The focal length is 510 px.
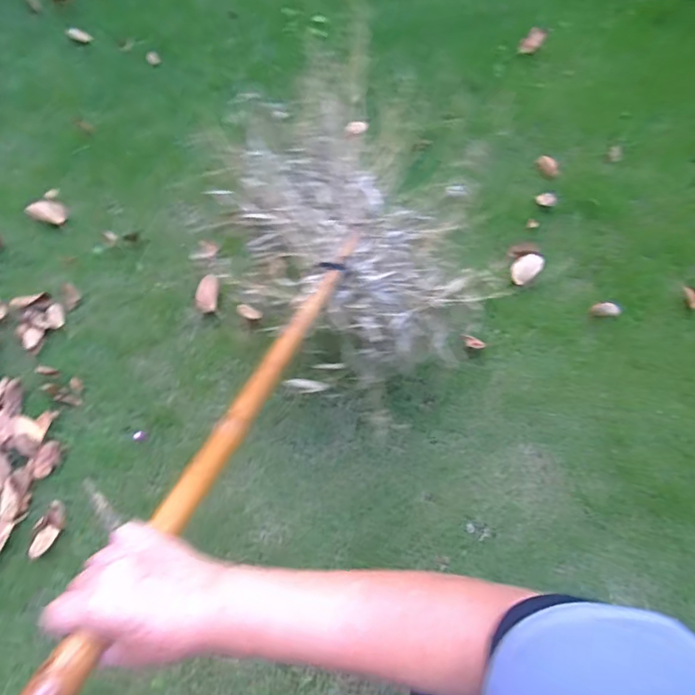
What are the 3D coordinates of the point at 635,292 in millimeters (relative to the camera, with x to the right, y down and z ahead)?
(818, -153, 1470)

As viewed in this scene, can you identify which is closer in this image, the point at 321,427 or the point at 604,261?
the point at 321,427

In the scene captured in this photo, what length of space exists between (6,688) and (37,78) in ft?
6.881

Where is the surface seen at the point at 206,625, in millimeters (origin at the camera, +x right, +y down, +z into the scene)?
(-91, 180, 324)

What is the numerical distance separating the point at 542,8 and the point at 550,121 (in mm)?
650

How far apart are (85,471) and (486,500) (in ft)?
3.354

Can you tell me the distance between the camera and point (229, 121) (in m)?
1.094

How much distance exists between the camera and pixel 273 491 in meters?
1.274

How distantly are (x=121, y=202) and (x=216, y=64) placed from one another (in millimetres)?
714

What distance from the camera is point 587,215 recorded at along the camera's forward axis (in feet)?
5.130

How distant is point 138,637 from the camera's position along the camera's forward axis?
1.043 ft

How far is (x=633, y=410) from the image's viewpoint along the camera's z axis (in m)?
1.291

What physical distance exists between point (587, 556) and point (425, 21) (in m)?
2.018

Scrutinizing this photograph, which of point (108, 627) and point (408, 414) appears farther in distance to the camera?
point (408, 414)

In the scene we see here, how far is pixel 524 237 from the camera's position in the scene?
60.92 inches

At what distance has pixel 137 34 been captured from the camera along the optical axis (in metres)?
2.131

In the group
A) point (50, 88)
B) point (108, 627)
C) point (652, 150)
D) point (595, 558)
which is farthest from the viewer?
point (50, 88)

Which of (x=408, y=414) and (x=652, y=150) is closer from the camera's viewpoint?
(x=408, y=414)

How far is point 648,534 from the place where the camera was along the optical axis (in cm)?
117.4

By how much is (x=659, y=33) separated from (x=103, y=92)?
210.7 centimetres

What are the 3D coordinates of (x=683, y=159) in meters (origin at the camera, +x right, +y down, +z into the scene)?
(1.059, -0.591, 1.646)

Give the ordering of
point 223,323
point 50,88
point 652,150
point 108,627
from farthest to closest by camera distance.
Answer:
point 50,88 → point 652,150 → point 223,323 → point 108,627

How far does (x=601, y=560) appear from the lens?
3.823 ft
